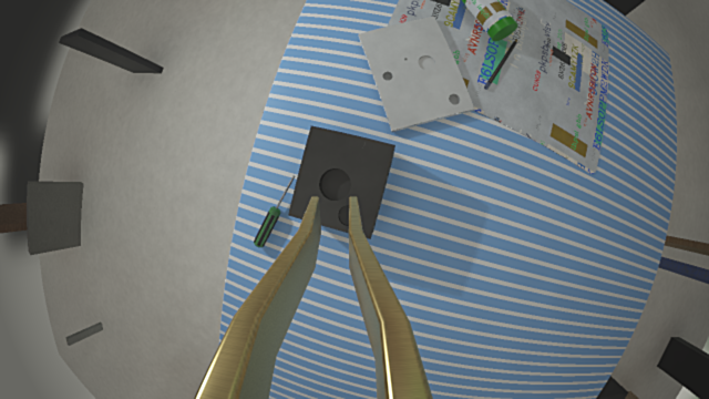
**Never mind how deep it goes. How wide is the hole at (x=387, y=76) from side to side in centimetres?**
1.5 cm.

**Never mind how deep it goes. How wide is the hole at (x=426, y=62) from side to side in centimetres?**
2.7 cm.

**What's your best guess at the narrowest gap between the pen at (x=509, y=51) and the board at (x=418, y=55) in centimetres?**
3.3 cm.

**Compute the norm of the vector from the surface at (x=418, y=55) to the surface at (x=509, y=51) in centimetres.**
16.5 cm.

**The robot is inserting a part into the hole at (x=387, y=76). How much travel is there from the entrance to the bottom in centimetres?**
1.0 cm.

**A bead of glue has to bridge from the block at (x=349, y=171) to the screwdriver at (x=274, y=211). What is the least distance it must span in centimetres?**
2.6 cm.

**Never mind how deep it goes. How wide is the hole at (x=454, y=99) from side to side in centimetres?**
1.8 cm.

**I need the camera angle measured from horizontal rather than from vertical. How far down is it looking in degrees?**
82°.

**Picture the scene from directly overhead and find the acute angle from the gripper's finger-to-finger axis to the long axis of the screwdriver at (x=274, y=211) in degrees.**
59°.

